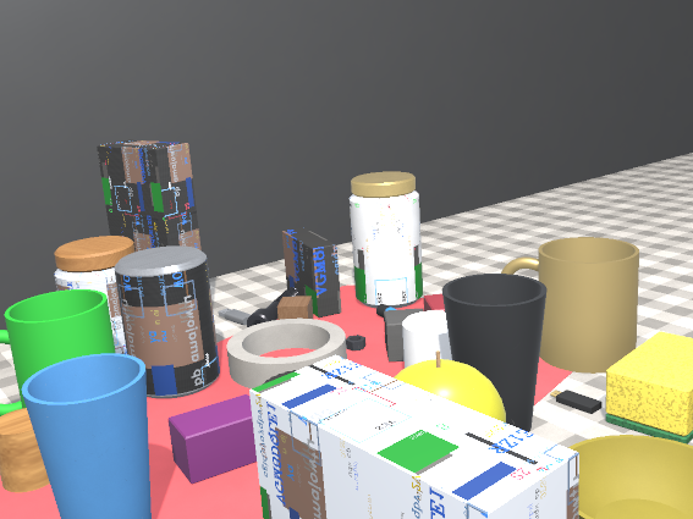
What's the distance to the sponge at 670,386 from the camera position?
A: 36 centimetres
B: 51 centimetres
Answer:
B
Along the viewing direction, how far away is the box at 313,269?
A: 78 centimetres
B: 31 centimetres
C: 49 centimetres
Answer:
A
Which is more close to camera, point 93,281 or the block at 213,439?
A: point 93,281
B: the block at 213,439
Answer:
B
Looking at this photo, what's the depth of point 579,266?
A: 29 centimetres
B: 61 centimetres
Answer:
B
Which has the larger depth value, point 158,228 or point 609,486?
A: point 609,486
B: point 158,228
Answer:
B
